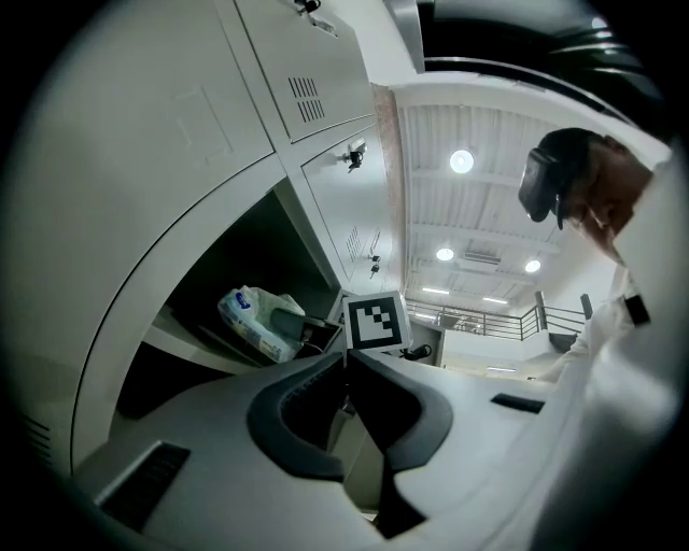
- depth to the balcony railing at (484, 318): 3.98m
- estimated depth of the bag at (259, 322): 0.22m
- closest between the point at (416, 201) and the point at (378, 175): the point at (378, 175)
